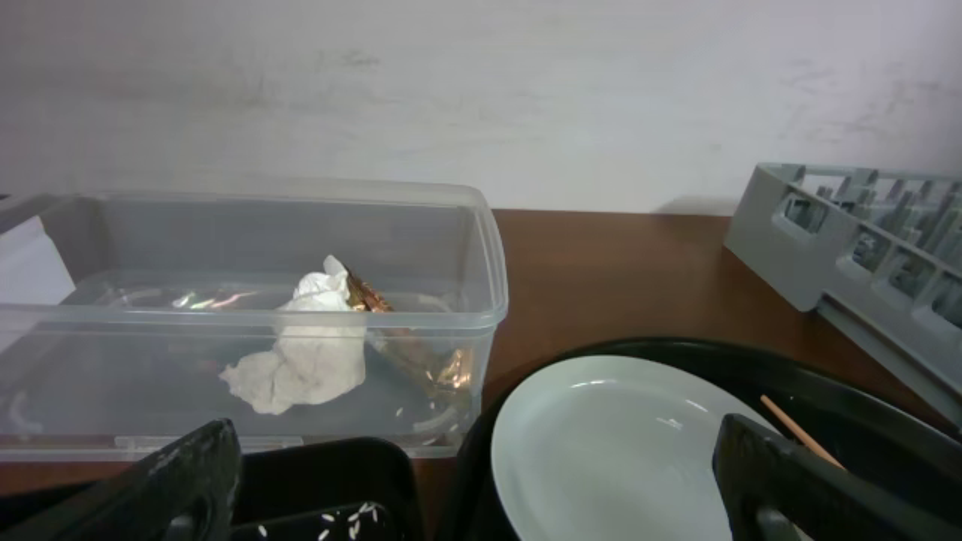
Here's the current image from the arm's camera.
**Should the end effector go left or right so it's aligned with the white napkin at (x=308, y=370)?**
My answer: left.

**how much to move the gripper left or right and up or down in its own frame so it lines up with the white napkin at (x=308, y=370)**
It's 90 mm left and 86 mm down in the gripper's frame.

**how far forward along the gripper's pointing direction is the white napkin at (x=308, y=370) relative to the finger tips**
The white napkin at (x=308, y=370) is 135 mm ahead.

